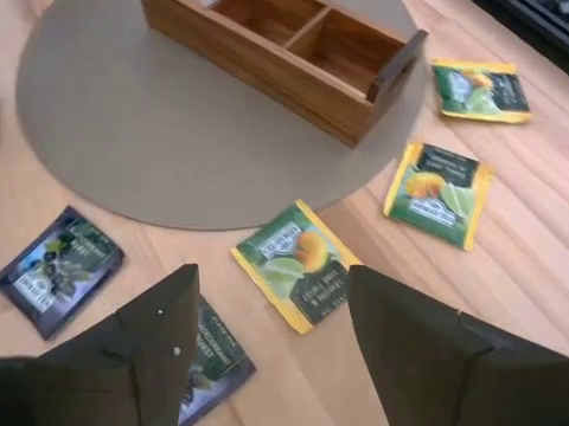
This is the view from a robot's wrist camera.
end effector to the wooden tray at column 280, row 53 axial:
0.220 meters
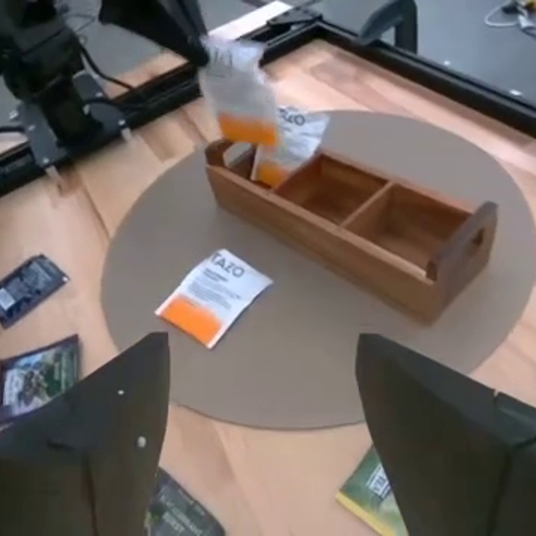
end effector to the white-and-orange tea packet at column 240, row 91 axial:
0.251 meters
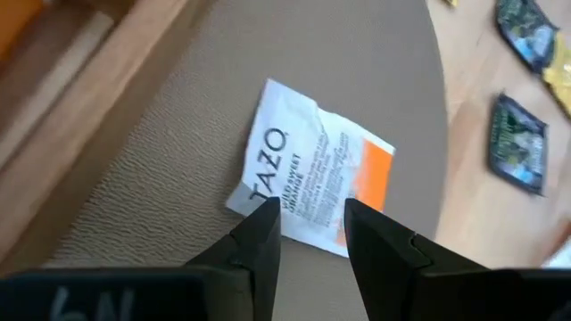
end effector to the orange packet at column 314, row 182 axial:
0.025 meters
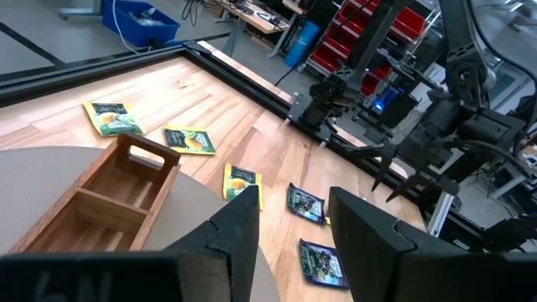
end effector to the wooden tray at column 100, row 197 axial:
0.121 meters
